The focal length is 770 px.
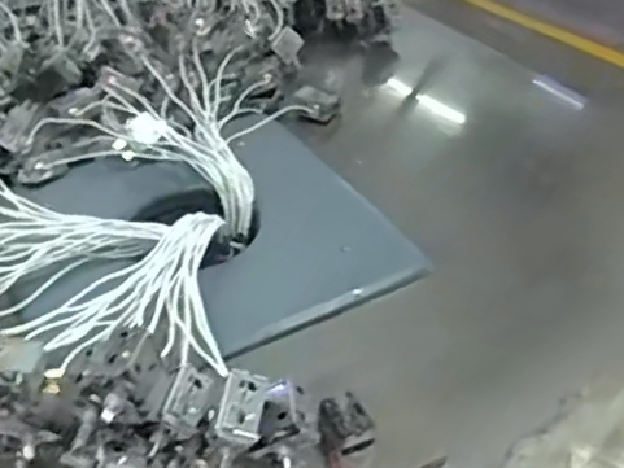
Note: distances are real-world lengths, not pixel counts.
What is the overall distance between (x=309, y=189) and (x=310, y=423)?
391 millimetres

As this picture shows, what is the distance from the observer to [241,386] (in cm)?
42.3

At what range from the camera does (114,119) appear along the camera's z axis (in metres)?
0.77

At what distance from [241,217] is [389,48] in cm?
46.2

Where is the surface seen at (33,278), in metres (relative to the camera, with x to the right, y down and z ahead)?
(-0.233, 0.037, 0.631)

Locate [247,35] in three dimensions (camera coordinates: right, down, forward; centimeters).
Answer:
(-6.9, -20.9, 80.7)

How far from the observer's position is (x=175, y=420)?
0.43 m

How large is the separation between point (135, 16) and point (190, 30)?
205 mm

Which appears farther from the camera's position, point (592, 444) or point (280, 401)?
point (592, 444)

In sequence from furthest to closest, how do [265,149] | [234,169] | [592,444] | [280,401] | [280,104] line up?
[280,104] > [265,149] > [234,169] > [592,444] > [280,401]

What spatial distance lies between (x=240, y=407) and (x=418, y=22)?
2.609ft

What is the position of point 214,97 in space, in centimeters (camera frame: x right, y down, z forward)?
(-10.4, -14.5, 81.4)

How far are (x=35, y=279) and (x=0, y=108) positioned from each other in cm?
28.7

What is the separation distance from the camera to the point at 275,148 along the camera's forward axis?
80.5 cm

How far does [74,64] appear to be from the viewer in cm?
90.2

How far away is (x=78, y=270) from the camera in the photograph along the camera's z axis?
649mm

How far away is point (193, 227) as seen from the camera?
2.018 ft

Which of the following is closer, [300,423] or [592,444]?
[300,423]

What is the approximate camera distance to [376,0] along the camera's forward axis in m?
1.02

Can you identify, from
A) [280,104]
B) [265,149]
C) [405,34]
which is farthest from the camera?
[405,34]

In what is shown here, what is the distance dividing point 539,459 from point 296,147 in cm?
41.3

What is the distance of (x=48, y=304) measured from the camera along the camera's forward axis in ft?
2.09

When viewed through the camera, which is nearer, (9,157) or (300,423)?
(300,423)
